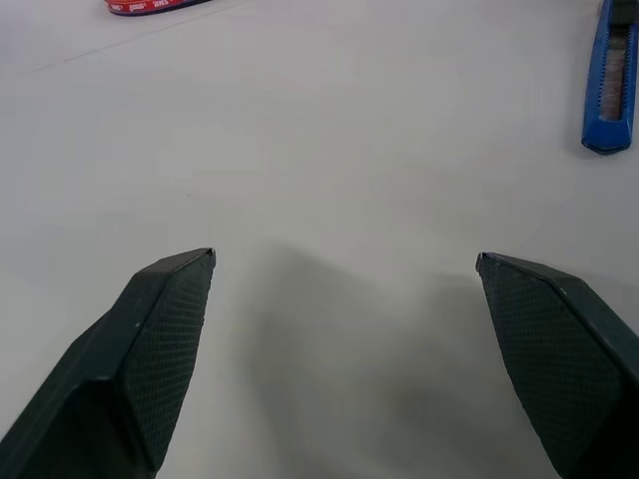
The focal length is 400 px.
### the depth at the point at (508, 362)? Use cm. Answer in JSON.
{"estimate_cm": 8.2}

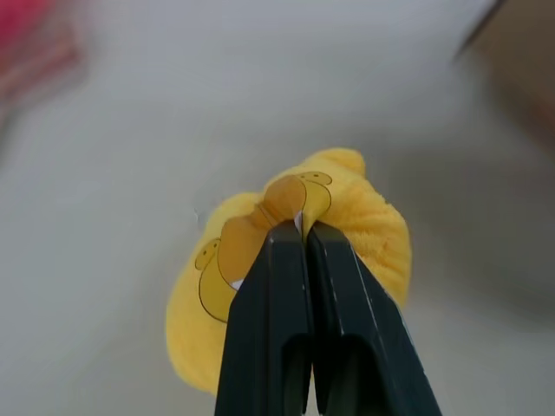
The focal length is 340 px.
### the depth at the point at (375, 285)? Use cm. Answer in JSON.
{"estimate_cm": 6.6}

